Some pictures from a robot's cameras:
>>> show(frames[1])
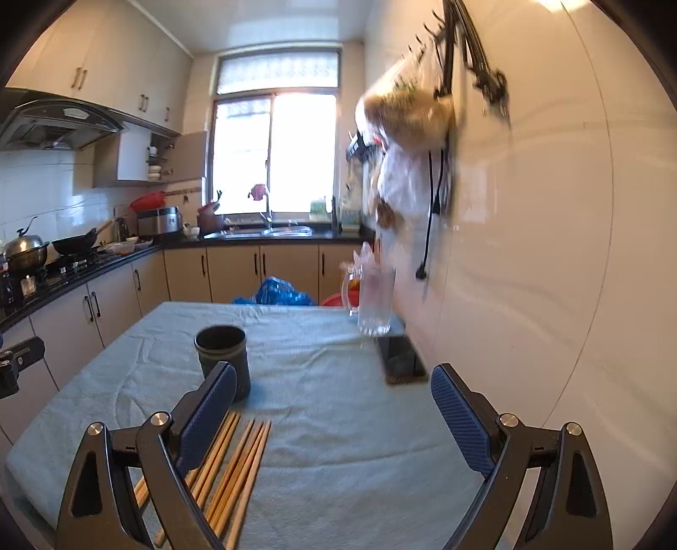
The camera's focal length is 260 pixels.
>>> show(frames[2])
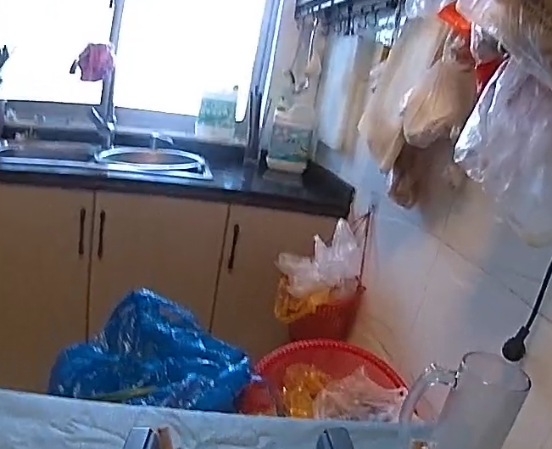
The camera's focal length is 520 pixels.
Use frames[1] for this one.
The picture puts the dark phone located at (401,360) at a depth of nineteen inches.
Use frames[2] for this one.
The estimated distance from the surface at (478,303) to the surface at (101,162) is forty-four inches.
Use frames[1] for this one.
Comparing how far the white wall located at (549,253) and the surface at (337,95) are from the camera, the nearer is the white wall located at (549,253).
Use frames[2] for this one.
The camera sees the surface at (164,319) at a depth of thirty-six inches.
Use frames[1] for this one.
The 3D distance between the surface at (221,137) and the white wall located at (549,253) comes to ninety-five inches.
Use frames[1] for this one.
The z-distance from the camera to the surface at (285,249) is sixty-one inches.
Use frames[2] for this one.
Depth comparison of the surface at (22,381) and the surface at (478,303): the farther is the surface at (22,381).
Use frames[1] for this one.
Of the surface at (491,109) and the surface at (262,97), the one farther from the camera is the surface at (262,97).
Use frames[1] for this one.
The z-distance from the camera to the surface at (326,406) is fourteen inches.
